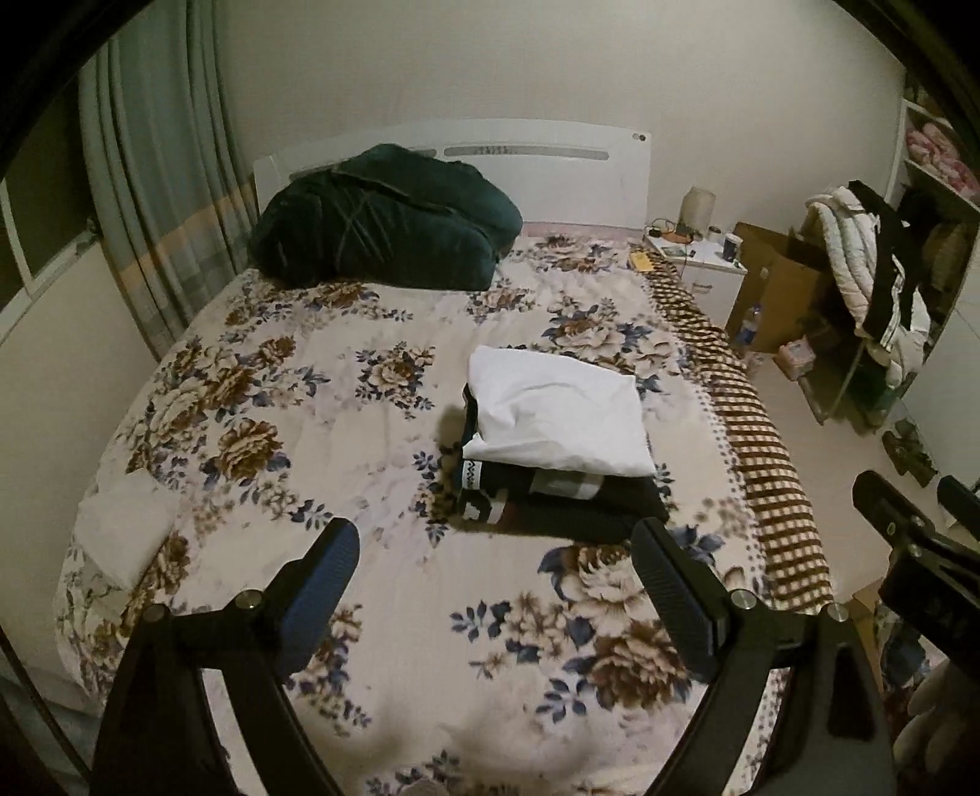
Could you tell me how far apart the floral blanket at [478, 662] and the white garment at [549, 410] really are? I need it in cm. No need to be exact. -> Approximately 33 cm.
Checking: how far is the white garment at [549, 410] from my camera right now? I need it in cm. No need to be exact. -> Close to 47 cm.
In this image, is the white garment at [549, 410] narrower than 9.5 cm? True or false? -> False
